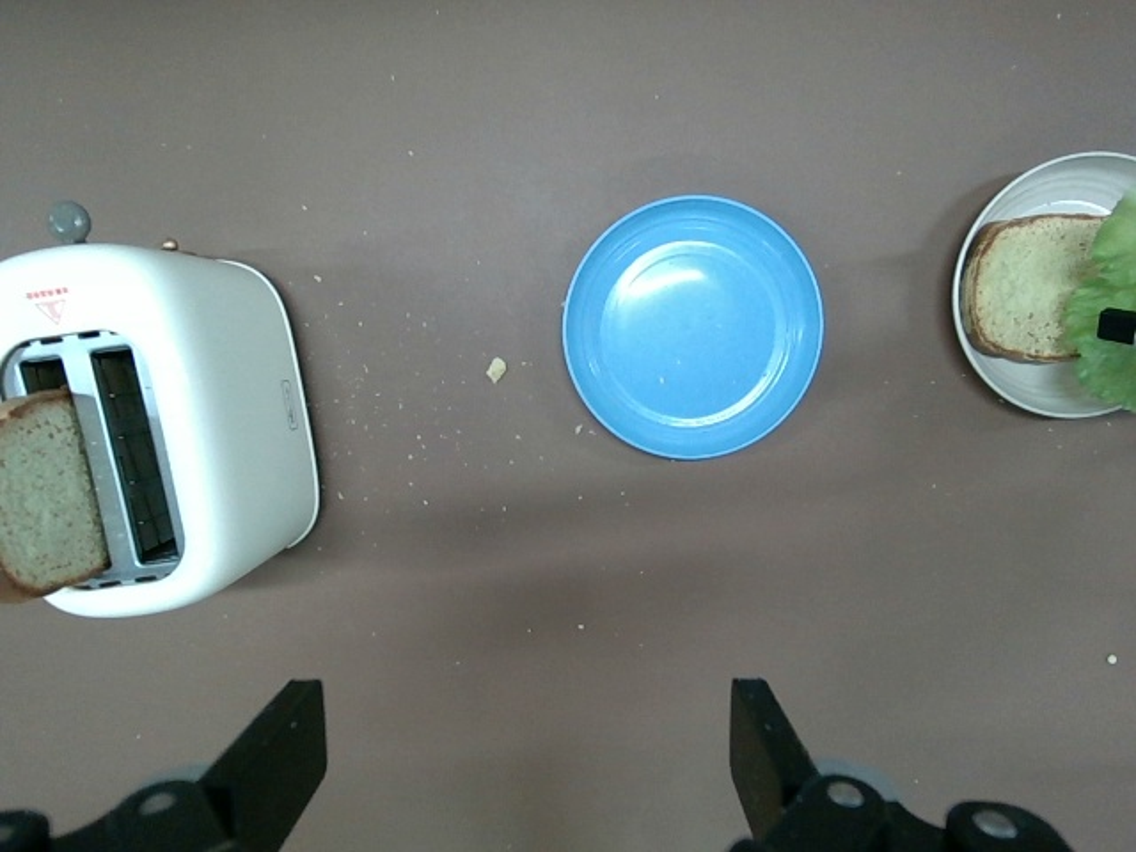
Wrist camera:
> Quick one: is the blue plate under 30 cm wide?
yes
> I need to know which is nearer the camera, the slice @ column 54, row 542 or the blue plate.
slice
